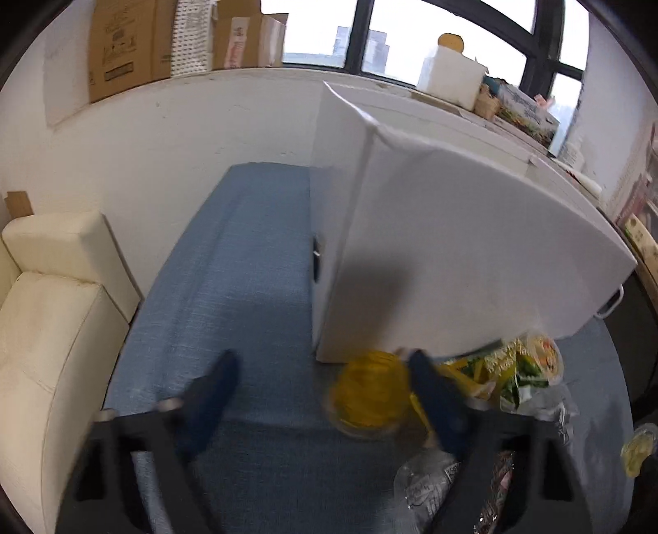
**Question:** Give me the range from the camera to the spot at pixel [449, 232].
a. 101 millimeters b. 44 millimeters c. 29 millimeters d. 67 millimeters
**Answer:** d

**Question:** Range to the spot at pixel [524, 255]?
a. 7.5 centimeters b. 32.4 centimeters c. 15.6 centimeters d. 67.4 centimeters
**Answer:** a

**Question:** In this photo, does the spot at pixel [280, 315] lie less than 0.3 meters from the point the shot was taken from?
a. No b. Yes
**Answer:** b

